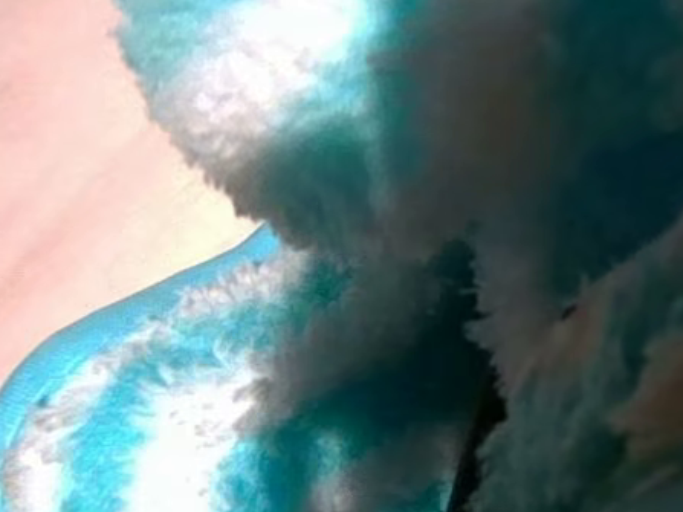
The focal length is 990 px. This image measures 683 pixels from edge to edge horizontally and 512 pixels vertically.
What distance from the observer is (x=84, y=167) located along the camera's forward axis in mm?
165

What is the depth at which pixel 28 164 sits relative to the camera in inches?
6.60

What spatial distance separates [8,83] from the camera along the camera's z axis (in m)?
0.169

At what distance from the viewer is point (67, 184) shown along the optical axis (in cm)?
16.6

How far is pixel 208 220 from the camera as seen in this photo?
15.8 cm

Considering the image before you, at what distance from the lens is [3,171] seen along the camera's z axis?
16.9 centimetres

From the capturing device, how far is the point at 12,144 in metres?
0.168

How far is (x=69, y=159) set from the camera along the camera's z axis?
16.5 cm

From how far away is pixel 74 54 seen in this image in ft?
0.542
